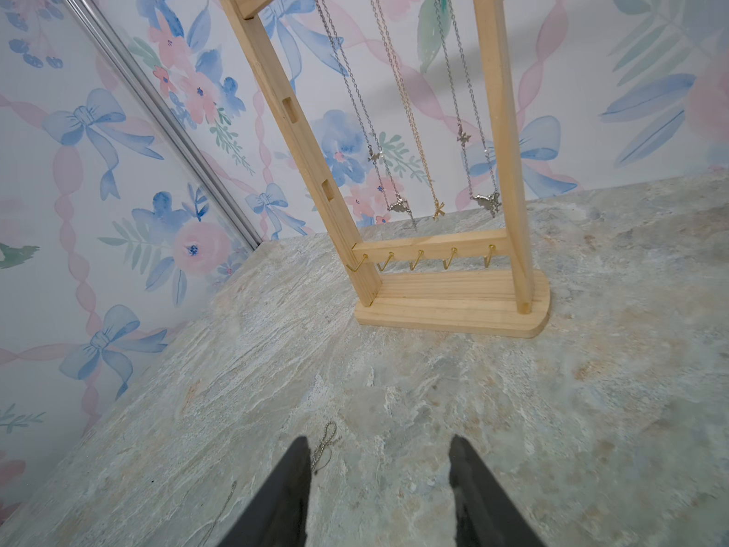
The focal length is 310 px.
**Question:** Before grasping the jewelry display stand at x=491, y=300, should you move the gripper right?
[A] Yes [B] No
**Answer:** A

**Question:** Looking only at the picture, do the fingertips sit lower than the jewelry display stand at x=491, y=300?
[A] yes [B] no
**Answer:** A

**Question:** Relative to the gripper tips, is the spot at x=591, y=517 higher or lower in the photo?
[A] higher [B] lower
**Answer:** B

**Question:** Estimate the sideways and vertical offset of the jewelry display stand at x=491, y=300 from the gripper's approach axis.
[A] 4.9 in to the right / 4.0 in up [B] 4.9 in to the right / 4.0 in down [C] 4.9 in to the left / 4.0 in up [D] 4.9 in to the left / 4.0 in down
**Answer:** B

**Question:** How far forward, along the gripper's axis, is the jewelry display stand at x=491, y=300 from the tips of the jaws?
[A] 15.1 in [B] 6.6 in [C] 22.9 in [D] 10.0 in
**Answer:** D

